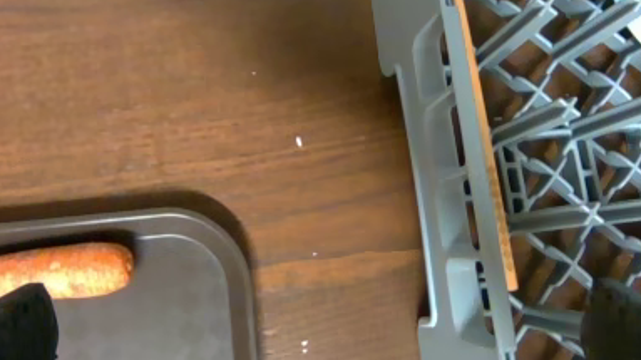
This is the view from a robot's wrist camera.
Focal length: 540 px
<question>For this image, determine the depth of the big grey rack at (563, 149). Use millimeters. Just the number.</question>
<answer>344</answer>
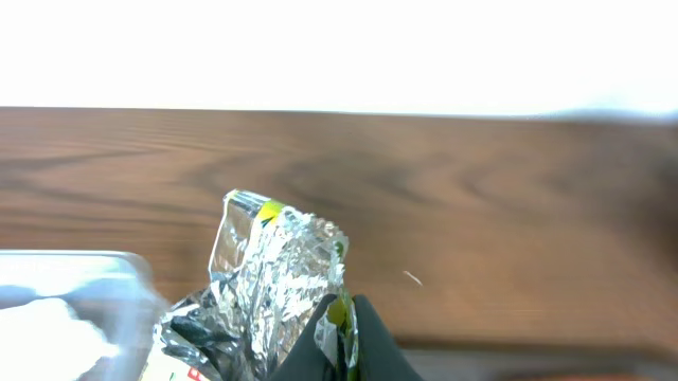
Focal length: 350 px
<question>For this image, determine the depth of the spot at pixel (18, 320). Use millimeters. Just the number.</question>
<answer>276</answer>
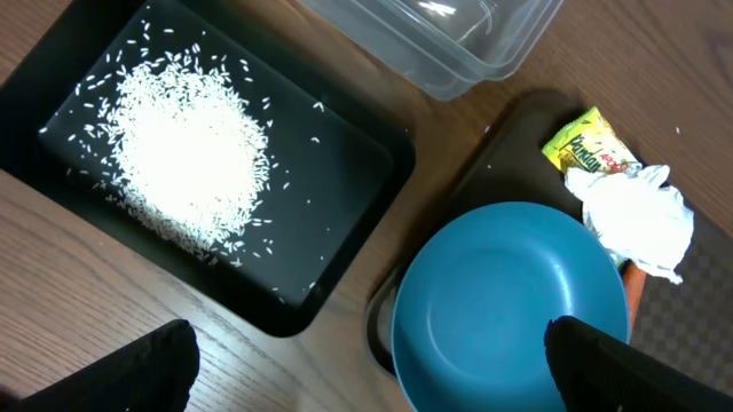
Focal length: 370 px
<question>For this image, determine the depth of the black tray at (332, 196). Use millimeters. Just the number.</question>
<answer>322</answer>
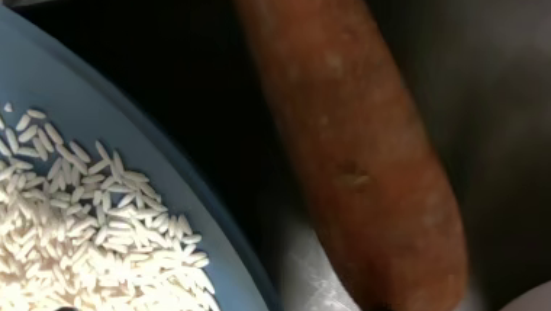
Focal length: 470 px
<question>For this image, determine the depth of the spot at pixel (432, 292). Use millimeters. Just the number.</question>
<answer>95</answer>
